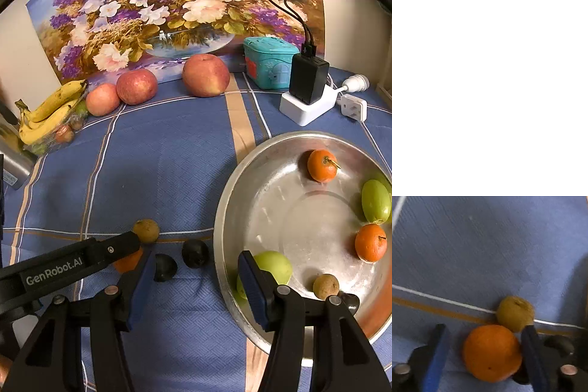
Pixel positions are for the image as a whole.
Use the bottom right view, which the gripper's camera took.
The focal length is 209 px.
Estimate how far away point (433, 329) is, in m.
0.125
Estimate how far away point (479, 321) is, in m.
0.140
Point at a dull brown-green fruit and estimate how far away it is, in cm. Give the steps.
Location: (515, 312)
Opposite edges: (499, 304), (533, 324)
Size in the image = √((533 - 499)² + (324 - 304)²) = 39 px
Real size ≈ 2.7 cm
Depth = focal length × real size / size in the image = 209 × 2.7 / 39 = 14.5 cm
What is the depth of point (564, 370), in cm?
7.4
